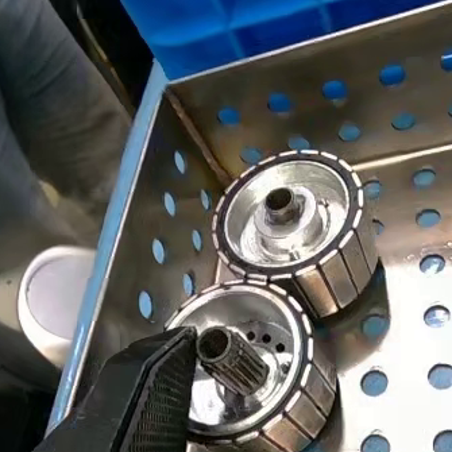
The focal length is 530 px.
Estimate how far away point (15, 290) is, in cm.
30.3
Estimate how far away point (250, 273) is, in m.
0.120
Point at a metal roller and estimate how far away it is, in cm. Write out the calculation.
Position in the image: (290, 224)
Endpoints: (231, 185), (375, 262)
Span in pixels = sqrt((375 - 231)^2 + (262 - 185)^2) = 163 px
True span ≈ 3.9 cm
Distance = focal length * true span / span in pixels = 530 * 3.9 / 163 = 12.7 cm
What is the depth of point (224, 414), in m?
0.110
